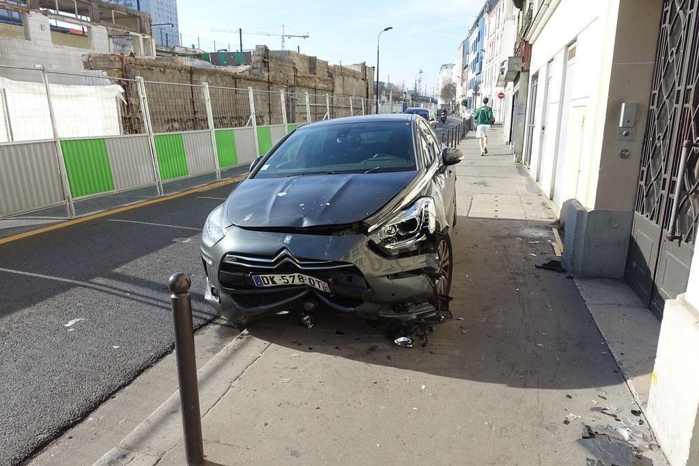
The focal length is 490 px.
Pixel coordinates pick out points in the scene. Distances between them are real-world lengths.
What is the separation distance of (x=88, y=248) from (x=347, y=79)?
3457cm

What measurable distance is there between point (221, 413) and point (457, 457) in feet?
4.40

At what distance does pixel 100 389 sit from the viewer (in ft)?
10.3

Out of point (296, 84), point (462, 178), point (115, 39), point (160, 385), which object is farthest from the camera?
point (115, 39)

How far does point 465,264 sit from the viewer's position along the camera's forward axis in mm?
5477

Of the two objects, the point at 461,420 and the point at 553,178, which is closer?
the point at 461,420

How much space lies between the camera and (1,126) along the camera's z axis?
9.52 m

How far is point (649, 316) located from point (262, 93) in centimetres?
2009

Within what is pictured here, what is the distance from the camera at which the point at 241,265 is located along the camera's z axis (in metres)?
3.43

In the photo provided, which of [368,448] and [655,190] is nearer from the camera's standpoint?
[368,448]

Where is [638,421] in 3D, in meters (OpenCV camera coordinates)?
(1.59, 1.04, 2.72)

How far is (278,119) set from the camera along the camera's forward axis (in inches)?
896

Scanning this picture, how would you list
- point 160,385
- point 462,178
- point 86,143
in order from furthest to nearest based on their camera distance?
point 462,178 > point 86,143 > point 160,385

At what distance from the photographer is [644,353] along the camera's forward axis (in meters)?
3.43

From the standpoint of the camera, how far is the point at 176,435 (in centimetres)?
267

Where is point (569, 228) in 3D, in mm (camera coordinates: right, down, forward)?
(2318, -43, 5195)

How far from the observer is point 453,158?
4.98 metres

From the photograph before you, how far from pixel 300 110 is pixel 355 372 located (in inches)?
890

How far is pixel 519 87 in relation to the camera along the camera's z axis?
17125 millimetres

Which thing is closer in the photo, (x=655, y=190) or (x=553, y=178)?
(x=655, y=190)

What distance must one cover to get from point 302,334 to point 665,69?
3635 millimetres

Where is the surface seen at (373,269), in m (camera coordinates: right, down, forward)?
(0.16, 0.24, 3.26)

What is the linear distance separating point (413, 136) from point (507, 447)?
3.13 metres
